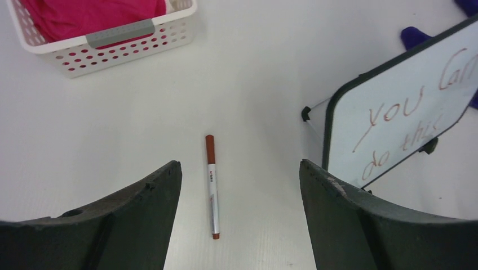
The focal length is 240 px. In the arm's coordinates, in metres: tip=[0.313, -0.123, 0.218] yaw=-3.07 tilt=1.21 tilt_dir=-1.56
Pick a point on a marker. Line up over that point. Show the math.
Marker: pixel (209, 138)
Going straight down, the gripper lands at: (218, 195)
Gap right in the image: about -0.014 m
Gap up in the image: about 0.078 m
Image right, in the arm's axes = (cos(yaw), sin(yaw)) = (cos(-3.07), sin(-3.07)) = (-0.997, -0.072)
Image up, in the arm's axes = (-sin(yaw), cos(yaw)) = (0.072, -0.997)
Move = gap right * image right + gap up * image up = -0.014 * (-0.997, -0.072) + 0.078 * (0.072, -0.997) = (0.020, -0.077) m
Target = tip + move = (0.313, -0.123) + (0.020, -0.077) = (0.333, -0.200) m
Distance to move = sqrt(0.020^2 + (-0.077)^2) = 0.080 m
Lined up before the move (within 0.02 m)? 0.080 >= 0.02, so no
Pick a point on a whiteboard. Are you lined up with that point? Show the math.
Whiteboard: pixel (394, 109)
Going straight down, the gripper lands at: (218, 195)
Gap right in the image: about 0.176 m
Gap up in the image: about 0.078 m
Image right, in the arm's axes = (cos(yaw), sin(yaw)) = (cos(-3.07), sin(-3.07)) = (-0.997, -0.072)
Image up, in the arm's axes = (-sin(yaw), cos(yaw)) = (0.072, -0.997)
Move = gap right * image right + gap up * image up = 0.176 * (-0.997, -0.072) + 0.078 * (0.072, -0.997) = (-0.170, -0.090) m
Target = tip + move = (0.313, -0.123) + (-0.170, -0.090) = (0.143, -0.213) m
Distance to move = sqrt((-0.170)^2 + (-0.090)^2) = 0.192 m
Lined up (within 0.02 m)? 0.192 >= 0.02, so no
